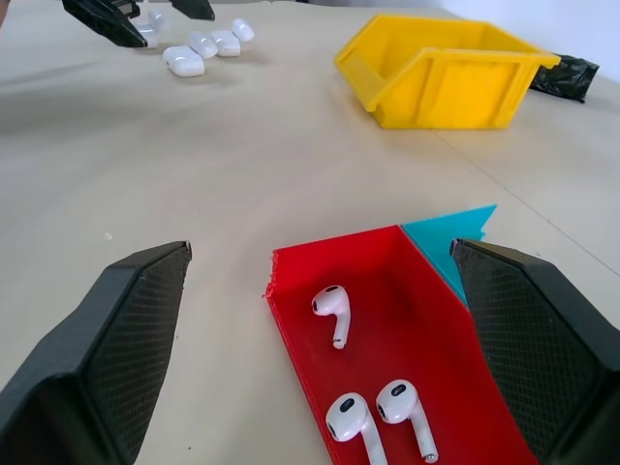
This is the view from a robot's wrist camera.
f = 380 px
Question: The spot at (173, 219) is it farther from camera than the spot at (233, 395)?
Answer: Yes.

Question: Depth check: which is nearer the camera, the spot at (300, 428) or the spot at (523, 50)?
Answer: spot at (300, 428)

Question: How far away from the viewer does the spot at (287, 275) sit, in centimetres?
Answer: 22.0

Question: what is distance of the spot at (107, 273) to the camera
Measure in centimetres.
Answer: 7.4

